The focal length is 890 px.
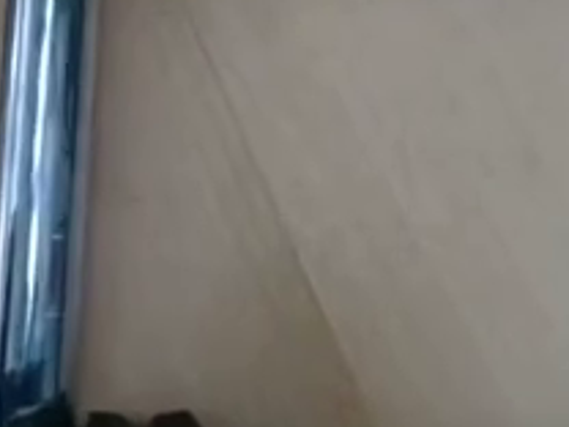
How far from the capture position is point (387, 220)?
0.341 feet

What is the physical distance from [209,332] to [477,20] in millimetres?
44

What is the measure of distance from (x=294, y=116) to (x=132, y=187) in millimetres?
20

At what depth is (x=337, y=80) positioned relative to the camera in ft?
0.348

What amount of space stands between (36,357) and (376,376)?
1.48 inches

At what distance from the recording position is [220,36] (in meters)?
0.107

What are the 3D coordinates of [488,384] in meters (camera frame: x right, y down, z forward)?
(0.021, 0.018, 0.102)

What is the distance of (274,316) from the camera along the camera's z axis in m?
0.103

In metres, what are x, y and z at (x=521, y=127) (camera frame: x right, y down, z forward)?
(0.024, -0.009, 0.105)

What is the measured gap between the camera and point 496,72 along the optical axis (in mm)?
106

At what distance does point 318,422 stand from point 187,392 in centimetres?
1.5

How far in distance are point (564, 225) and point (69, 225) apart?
0.173ft

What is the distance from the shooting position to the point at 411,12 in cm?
10.7

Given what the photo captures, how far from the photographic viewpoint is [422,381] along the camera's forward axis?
0.102 meters

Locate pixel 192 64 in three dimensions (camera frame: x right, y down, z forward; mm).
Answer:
(-11, -17, 106)

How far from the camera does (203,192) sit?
0.343ft

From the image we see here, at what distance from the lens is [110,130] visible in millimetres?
105

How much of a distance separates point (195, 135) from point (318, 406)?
3.4 cm
